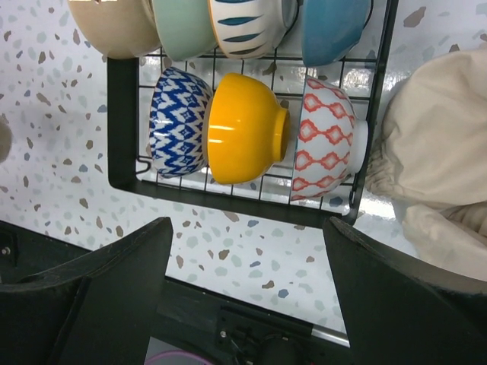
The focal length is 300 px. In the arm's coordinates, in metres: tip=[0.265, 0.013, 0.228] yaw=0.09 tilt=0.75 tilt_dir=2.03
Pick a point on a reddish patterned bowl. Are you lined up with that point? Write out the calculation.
Reddish patterned bowl: pixel (332, 137)
Going straight down, the gripper lands at: (288, 185)
Error right in the image ~ 0.033 m
Error up in the image ~ 0.040 m
Image right, in the arm's axes = (cos(yaw), sin(yaw)) = (cos(0.09), sin(0.09)) = (0.996, 0.090)
Image up, in the arm's axes = (-sin(yaw), cos(yaw)) = (-0.090, 0.996)
Move = error right * image right + error up * image up = 0.033 * (0.996, 0.090) + 0.040 * (-0.090, 0.996) = (0.029, 0.043) m
Target = tip + move = (0.265, 0.013) + (0.029, 0.043) = (0.294, 0.056) m
Length of the move = sqrt(0.029**2 + 0.043**2) = 0.052 m
Lined up (within 0.02 m)? 0.052 >= 0.02, so no
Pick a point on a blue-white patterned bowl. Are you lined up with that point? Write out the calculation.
Blue-white patterned bowl: pixel (181, 98)
Going straight down, the gripper lands at: (288, 185)
Error right in the image ~ -0.102 m
Error up in the image ~ 0.073 m
Image right, in the arm's axes = (cos(yaw), sin(yaw)) = (cos(0.09), sin(0.09)) = (0.996, 0.090)
Image up, in the arm's axes = (-sin(yaw), cos(yaw)) = (-0.090, 0.996)
Move = error right * image right + error up * image up = -0.102 * (0.996, 0.090) + 0.073 * (-0.090, 0.996) = (-0.108, 0.064) m
Target = tip + move = (0.265, 0.013) + (-0.108, 0.064) = (0.157, 0.077) m
Length of the move = sqrt((-0.108)**2 + 0.064**2) = 0.126 m
Lined up (within 0.02 m)? 0.126 >= 0.02, so no
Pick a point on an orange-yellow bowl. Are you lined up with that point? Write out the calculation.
Orange-yellow bowl: pixel (247, 123)
Going straight down, the gripper lands at: (288, 185)
Error right in the image ~ -0.038 m
Error up in the image ~ 0.051 m
Image right, in the arm's axes = (cos(yaw), sin(yaw)) = (cos(0.09), sin(0.09)) = (0.996, 0.090)
Image up, in the arm's axes = (-sin(yaw), cos(yaw)) = (-0.090, 0.996)
Move = error right * image right + error up * image up = -0.038 * (0.996, 0.090) + 0.051 * (-0.090, 0.996) = (-0.042, 0.047) m
Target = tip + move = (0.265, 0.013) + (-0.042, 0.047) = (0.223, 0.060) m
Length of the move = sqrt((-0.042)**2 + 0.047**2) = 0.063 m
Lined up (within 0.02 m)? 0.063 >= 0.02, so no
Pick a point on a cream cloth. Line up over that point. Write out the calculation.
Cream cloth: pixel (428, 161)
Going straight down, the gripper lands at: (288, 185)
Error right in the image ~ 0.111 m
Error up in the image ~ 0.019 m
Image right, in the arm's axes = (cos(yaw), sin(yaw)) = (cos(0.09), sin(0.09)) = (0.996, 0.090)
Image up, in the arm's axes = (-sin(yaw), cos(yaw)) = (-0.090, 0.996)
Move = error right * image right + error up * image up = 0.111 * (0.996, 0.090) + 0.019 * (-0.090, 0.996) = (0.109, 0.029) m
Target = tip + move = (0.265, 0.013) + (0.109, 0.029) = (0.374, 0.042) m
Length of the move = sqrt(0.109**2 + 0.029**2) = 0.113 m
Lined up to begin with (within 0.02 m)? 0.113 >= 0.02, so no
